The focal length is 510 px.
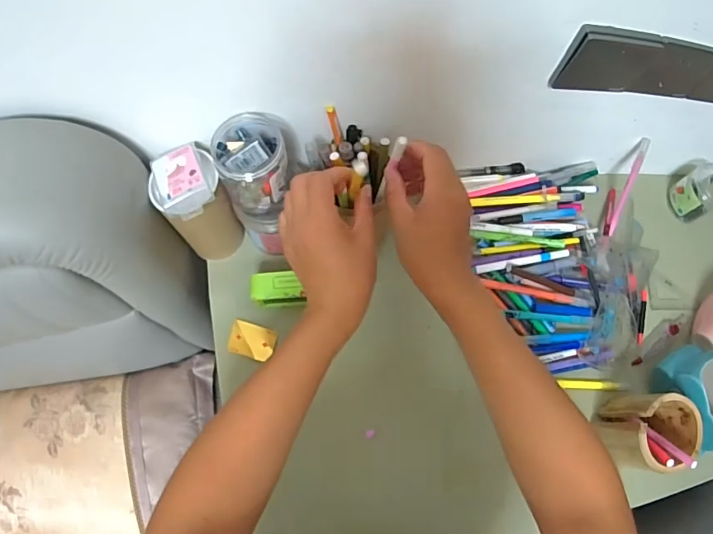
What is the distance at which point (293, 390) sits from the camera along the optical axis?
369 millimetres

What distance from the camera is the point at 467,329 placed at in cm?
39.5

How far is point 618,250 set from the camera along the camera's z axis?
0.602m

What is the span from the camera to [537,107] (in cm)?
48.7

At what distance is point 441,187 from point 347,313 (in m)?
0.128

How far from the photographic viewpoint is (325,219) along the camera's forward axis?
0.401 meters

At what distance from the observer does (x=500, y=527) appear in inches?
19.48

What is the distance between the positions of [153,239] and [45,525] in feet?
1.937

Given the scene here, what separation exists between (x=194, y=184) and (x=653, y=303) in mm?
576

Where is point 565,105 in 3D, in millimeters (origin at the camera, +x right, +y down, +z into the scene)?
(215, -174, 481)

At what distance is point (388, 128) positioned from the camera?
50.0 cm

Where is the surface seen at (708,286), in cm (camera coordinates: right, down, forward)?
(50.9, 1.1, 61.0)

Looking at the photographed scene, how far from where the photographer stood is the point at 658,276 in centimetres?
61.4

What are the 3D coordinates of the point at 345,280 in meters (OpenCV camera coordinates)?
(-0.008, 0.010, 0.401)

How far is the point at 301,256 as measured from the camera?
41.8 centimetres
